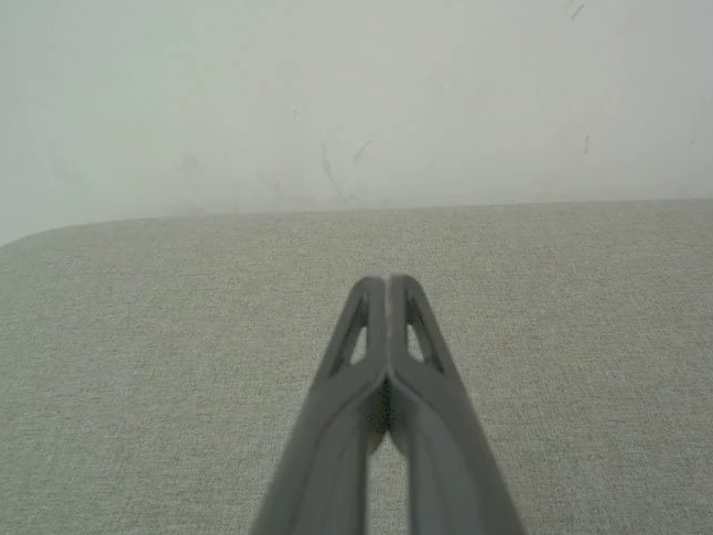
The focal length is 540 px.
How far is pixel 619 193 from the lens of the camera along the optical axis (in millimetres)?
529

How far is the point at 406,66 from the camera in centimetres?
48.2

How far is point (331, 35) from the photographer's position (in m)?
0.474

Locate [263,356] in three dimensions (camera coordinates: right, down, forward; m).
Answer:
(-0.049, 0.047, 0.301)

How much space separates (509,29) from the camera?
1.480 feet

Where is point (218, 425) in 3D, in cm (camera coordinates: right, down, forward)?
(-6.4, 7.4, 26.9)

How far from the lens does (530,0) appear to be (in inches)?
17.12

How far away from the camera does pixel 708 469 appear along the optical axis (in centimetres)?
21.3

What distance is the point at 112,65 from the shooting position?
0.512m

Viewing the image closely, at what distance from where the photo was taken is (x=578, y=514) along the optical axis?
208 mm

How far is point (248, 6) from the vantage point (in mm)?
467

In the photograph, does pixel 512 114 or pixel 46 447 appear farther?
pixel 512 114

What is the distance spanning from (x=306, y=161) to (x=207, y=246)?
0.589 feet

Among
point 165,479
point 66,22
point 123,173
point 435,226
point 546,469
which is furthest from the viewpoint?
point 123,173

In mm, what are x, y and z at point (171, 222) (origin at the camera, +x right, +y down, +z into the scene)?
(-149, -37, 449)

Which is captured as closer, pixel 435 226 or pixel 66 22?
pixel 435 226

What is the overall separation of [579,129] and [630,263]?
0.735ft

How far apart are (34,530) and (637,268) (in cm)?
33.1

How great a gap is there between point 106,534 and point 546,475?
18.0cm

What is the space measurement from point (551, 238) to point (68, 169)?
499 millimetres

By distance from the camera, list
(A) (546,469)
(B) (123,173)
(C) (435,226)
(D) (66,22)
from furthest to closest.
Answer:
1. (B) (123,173)
2. (D) (66,22)
3. (C) (435,226)
4. (A) (546,469)

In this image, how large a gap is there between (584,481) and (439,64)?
37.6cm
